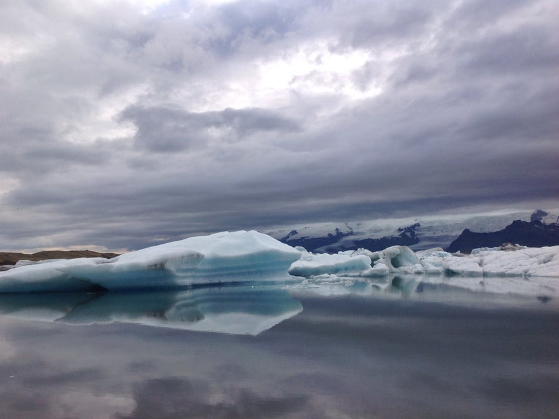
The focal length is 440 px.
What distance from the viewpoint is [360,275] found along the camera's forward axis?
23.5 m

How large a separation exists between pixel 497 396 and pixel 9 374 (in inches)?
183

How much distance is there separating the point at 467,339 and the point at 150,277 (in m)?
10.5

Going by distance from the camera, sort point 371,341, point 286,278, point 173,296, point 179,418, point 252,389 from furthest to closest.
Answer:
1. point 286,278
2. point 173,296
3. point 371,341
4. point 252,389
5. point 179,418

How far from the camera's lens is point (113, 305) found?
1086 cm

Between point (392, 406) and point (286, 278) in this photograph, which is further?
point (286, 278)

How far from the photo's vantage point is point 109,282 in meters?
14.2

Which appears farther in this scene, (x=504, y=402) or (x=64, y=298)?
(x=64, y=298)

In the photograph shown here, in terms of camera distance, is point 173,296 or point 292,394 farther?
point 173,296

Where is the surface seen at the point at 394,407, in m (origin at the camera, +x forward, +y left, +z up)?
(3.39, -0.88, -1.52)

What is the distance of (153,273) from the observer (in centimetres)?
1378

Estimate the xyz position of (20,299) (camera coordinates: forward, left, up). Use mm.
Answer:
(13555, 7926, -2752)

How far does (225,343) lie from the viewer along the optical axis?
5.86 metres

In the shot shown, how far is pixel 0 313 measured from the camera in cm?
998

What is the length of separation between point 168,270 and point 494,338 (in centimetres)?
992

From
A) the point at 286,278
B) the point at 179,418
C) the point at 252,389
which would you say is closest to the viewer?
the point at 179,418

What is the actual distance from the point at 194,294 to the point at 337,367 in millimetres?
9576

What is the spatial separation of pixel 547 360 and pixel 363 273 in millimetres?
18719

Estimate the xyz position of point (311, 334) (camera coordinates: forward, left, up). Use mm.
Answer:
(6359, -459, -1800)

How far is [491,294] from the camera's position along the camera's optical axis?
12.4 meters

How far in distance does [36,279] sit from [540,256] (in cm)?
2305

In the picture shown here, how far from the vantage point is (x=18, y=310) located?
10.5 metres

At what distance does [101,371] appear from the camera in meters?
4.57
